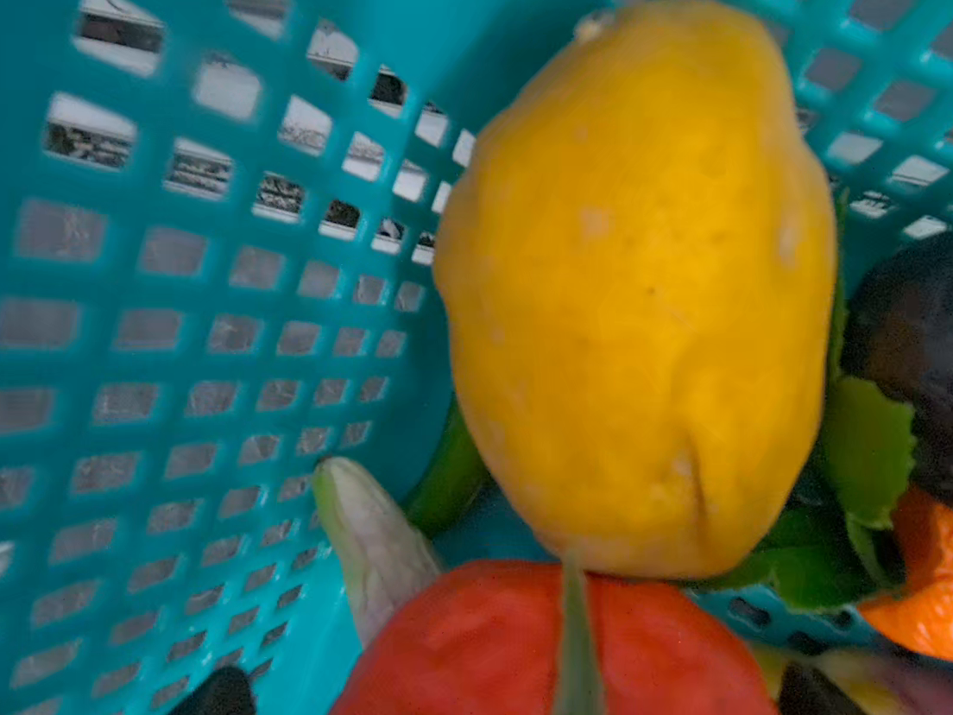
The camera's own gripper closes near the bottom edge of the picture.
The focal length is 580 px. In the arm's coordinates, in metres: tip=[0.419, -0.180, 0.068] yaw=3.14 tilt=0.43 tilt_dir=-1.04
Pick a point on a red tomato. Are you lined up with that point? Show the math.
Red tomato: pixel (456, 673)
Going straight down, the gripper lands at: (505, 700)
Gap right in the picture ≈ -0.003 m
Gap up in the picture ≈ 0.012 m
Picture right, in the arm's axes = (cos(yaw), sin(yaw)) = (cos(3.14), sin(3.14)) = (-1.000, 0.002)
Picture up, in the arm's axes = (-sin(yaw), cos(yaw)) = (-0.002, -1.000)
Move = gap right * picture right + gap up * picture up = -0.003 * (-1.000, 0.002) + 0.012 * (-0.002, -1.000) = (0.003, -0.012) m
Target = tip + move = (0.419, -0.180) + (0.003, -0.012) = (0.422, -0.192) m
Length of the move = sqrt(0.003^2 + (-0.012)^2) = 0.012 m
Lined up (within 0.02 m)? 0.012 < 0.02, so yes
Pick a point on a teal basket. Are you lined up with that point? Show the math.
Teal basket: pixel (70, 176)
Going straight down, the gripper lands at: (505, 700)
Gap right in the picture ≈ -0.039 m
Gap up in the picture ≈ 0.072 m
Picture right, in the arm's axes = (cos(yaw), sin(yaw)) = (cos(3.14), sin(3.14)) = (-1.000, 0.002)
Picture up, in the arm's axes = (-sin(yaw), cos(yaw)) = (-0.002, -1.000)
Move = gap right * picture right + gap up * picture up = -0.039 * (-1.000, 0.002) + 0.072 * (-0.002, -1.000) = (0.039, -0.072) m
Target = tip + move = (0.419, -0.180) + (0.039, -0.072) = (0.458, -0.252) m
Length of the move = sqrt(0.039^2 + (-0.072)^2) = 0.082 m
Lined up (within 0.02 m)? 0.082 >= 0.02, so no
